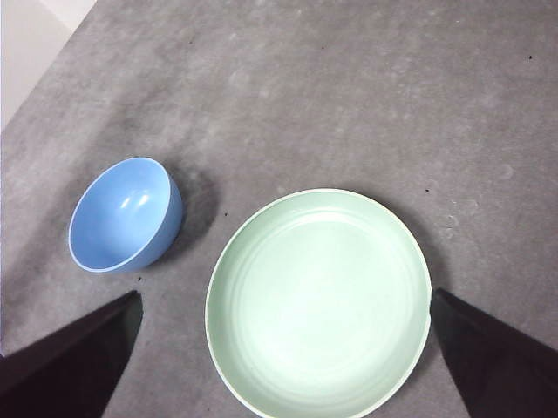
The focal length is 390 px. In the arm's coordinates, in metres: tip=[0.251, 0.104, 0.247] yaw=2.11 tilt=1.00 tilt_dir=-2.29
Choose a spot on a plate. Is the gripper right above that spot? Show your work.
Plate: at (318, 300)
Going straight down, the gripper lands at: (411, 391)
Offset right in the picture ~ -0.065 m
Offset up in the picture ~ 0.073 m
Picture right, in the arm's axes = (cos(yaw), sin(yaw)) = (cos(2.11), sin(2.11)) = (-0.513, 0.858)
Picture up, in the arm's axes = (-sin(yaw), cos(yaw)) = (-0.858, -0.513)
Move = offset right * picture right + offset up * picture up = -0.065 * (-0.513, 0.858) + 0.073 * (-0.858, -0.513) = (-0.029, -0.093) m
Goal = tip + move = (0.251, 0.104) + (-0.029, -0.093) = (0.222, 0.011) m
Length of the move = sqrt((-0.029)**2 + (-0.093)**2) = 0.097 m
Lined up (within 0.02 m)? 0.097 >= 0.02, so no
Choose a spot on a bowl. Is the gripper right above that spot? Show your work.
Bowl: at (125, 214)
Going straight down, the gripper lands at: (411, 391)
Offset right in the picture ~ -0.302 m
Offset up in the picture ~ 0.205 m
Picture right, in the arm's axes = (cos(yaw), sin(yaw)) = (cos(2.11), sin(2.11)) = (-0.513, 0.858)
Picture up, in the arm's axes = (-sin(yaw), cos(yaw)) = (-0.858, -0.513)
Move = offset right * picture right + offset up * picture up = -0.302 * (-0.513, 0.858) + 0.205 * (-0.858, -0.513) = (-0.021, -0.364) m
Goal = tip + move = (0.251, 0.104) + (-0.021, -0.364) = (0.230, -0.260) m
Length of the move = sqrt((-0.021)**2 + (-0.364)**2) = 0.365 m
Lined up (within 0.02 m)? 0.365 >= 0.02, so no
